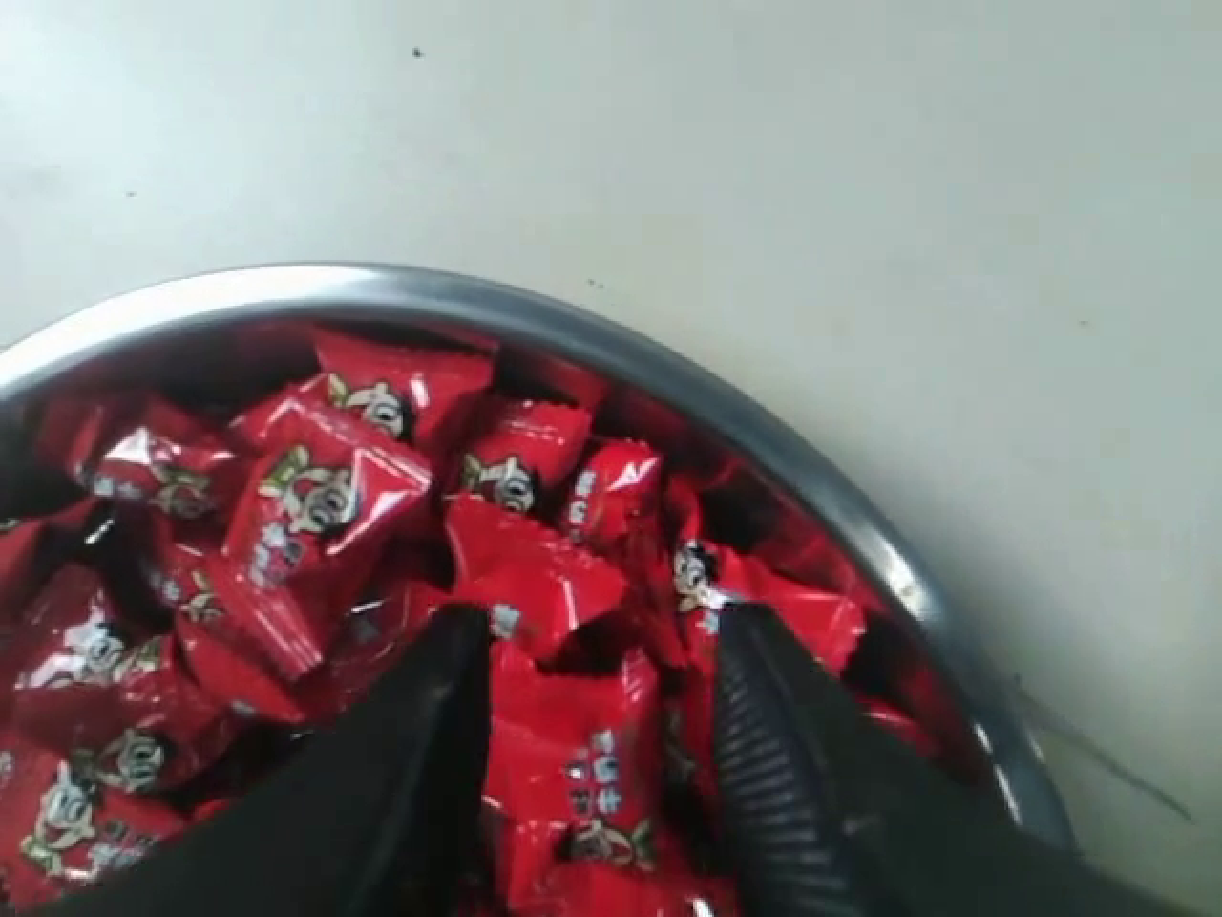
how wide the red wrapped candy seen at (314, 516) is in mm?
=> About 24 millimetres
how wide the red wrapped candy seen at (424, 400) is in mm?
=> About 15 millimetres
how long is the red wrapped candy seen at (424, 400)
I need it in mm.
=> About 25 millimetres
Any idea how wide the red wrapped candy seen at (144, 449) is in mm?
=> About 18 millimetres
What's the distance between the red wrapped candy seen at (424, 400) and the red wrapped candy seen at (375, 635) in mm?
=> About 43 millimetres
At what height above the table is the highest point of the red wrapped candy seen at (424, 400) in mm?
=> About 27 millimetres
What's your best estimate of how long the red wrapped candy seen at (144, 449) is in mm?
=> About 34 millimetres
